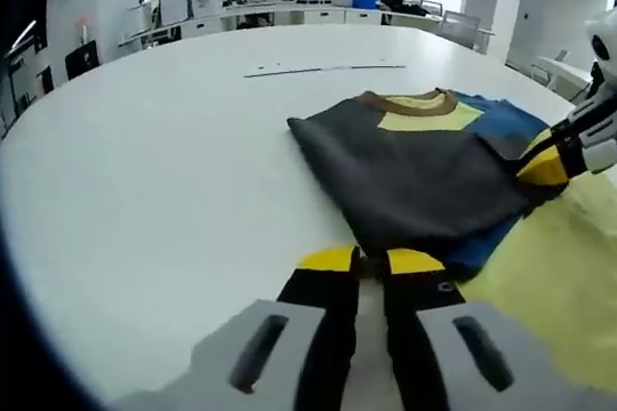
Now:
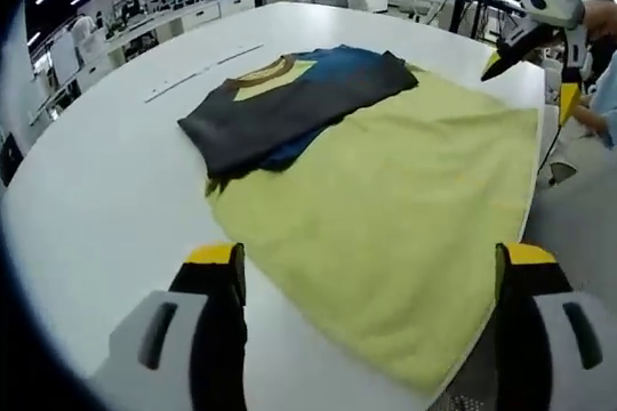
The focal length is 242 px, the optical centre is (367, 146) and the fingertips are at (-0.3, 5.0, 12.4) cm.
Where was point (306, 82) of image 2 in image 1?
[479, 139]
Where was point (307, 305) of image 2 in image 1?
out of view
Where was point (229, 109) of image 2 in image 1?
[372, 135]
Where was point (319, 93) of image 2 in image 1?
[499, 161]
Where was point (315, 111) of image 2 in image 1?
[501, 189]
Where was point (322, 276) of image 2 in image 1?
out of view
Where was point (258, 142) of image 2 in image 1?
[427, 211]
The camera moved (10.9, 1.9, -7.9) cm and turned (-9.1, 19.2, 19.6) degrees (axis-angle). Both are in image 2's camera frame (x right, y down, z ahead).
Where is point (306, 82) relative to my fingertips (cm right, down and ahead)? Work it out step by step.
In image 1: (479, 139)
Lens distortion: too large to triangulate
Estimated depth ≈ 33.0 cm
Right of the camera ≈ -8.6 cm
Down from the camera ≈ -9.2 cm
Offset = (right, down, depth) − fingertips = (-8.6, -9.2, 33.0) − (-0.3, 5.0, 12.4) = (-8.3, -14.2, 20.6) cm
Would closing now pinch that exact spot? no
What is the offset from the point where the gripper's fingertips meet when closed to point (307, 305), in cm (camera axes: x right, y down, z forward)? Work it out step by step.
In image 1: out of view, so can't triangulate
Estimated depth ≈ 13.1 cm
Right of the camera ≈ -3.9 cm
Down from the camera ≈ 10.5 cm
Offset = (right, down, depth) − fingertips = (-3.9, 10.5, 13.1) − (-0.3, 5.0, 12.4) = (-3.6, 5.5, 0.7) cm
Would closing now pinch that exact spot? no
